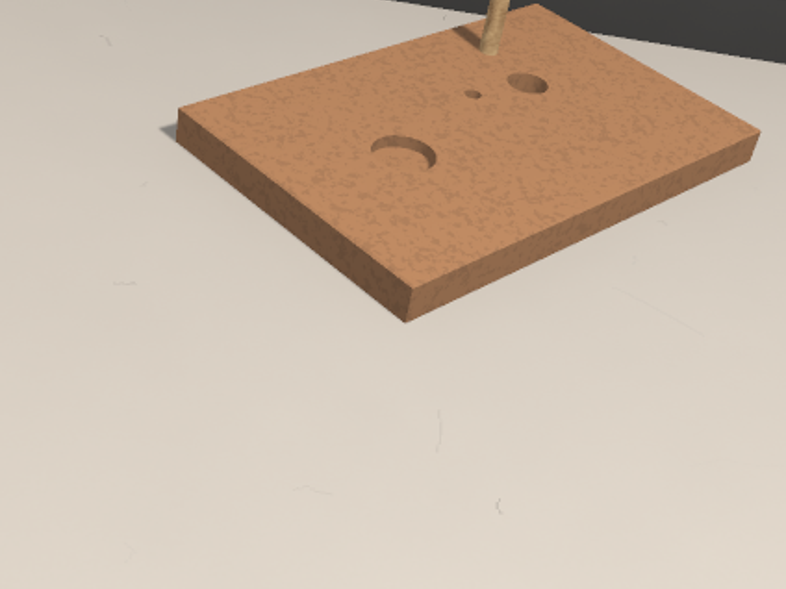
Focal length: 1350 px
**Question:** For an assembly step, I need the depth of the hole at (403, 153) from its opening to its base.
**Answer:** 3 millimetres

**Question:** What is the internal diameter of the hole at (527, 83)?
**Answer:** 10 millimetres

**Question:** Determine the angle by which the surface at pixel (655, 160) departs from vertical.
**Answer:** 90 degrees

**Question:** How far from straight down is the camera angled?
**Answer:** 53 degrees

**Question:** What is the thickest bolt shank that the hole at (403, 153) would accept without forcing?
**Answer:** 15 millimetres

